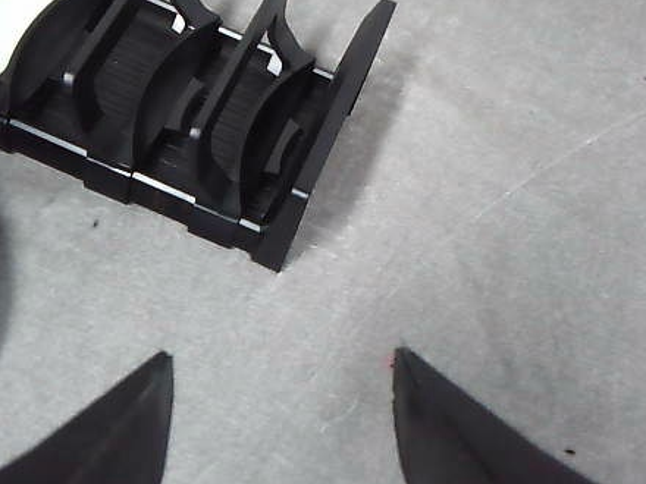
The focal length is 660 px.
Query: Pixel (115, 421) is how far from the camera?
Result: 0.093 m
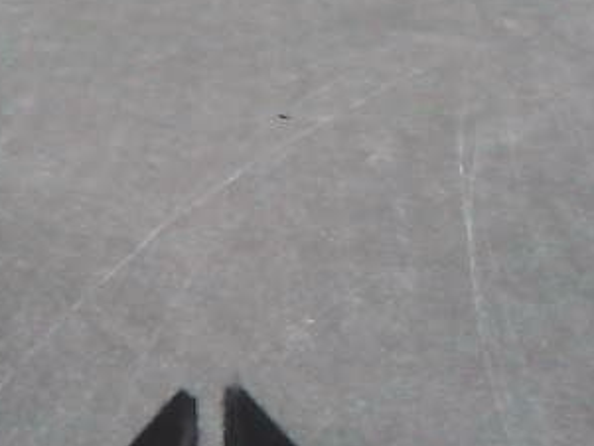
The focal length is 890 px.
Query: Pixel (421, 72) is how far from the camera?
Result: 0.544 m
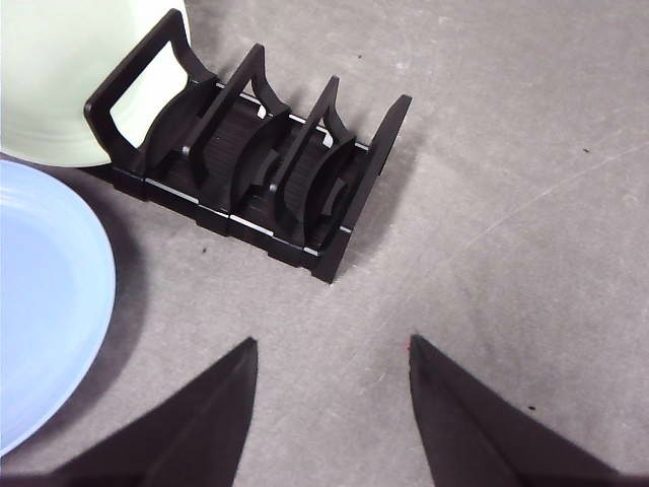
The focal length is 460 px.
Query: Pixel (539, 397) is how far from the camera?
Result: 0.317 m
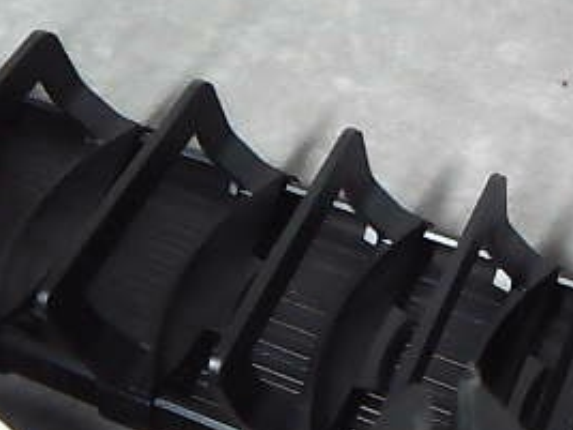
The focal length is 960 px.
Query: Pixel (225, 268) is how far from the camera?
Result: 0.399 m
